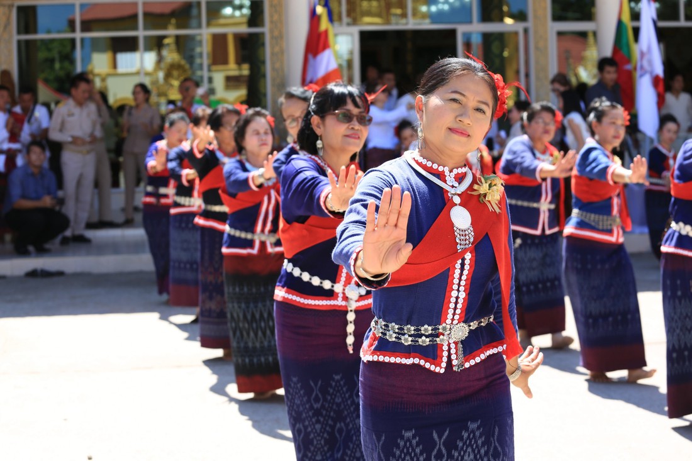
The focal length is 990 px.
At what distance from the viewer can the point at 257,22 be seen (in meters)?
14.8

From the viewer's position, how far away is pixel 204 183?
7207 mm

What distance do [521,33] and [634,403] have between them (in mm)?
10088

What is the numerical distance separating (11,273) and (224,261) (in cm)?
655

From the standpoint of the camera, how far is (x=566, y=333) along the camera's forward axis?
8.21 meters

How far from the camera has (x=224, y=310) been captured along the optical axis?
7.24 metres

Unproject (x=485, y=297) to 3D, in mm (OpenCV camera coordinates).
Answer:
(416, 199, 2967)

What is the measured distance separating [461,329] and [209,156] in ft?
14.7

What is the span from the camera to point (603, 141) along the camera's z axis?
636 centimetres

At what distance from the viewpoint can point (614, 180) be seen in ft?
19.5

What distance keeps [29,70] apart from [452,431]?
12986mm

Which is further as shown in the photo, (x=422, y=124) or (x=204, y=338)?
(x=204, y=338)

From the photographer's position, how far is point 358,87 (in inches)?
166

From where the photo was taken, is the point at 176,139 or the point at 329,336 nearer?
the point at 329,336

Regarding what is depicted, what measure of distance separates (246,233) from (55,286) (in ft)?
18.5

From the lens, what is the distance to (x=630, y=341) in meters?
6.35

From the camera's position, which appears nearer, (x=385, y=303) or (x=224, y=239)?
(x=385, y=303)

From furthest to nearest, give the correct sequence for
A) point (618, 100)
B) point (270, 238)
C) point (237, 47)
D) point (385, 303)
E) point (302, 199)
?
point (237, 47)
point (618, 100)
point (270, 238)
point (302, 199)
point (385, 303)

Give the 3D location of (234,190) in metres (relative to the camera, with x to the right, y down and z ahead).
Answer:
(-0.64, -0.23, 5.75)

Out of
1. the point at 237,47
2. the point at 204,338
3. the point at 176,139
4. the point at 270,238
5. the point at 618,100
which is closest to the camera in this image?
the point at 270,238

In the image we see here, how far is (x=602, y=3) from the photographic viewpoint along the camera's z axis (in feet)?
44.6

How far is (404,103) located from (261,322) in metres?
7.09

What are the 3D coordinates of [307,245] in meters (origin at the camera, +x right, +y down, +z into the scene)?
(-0.15, 0.06, 3.97)
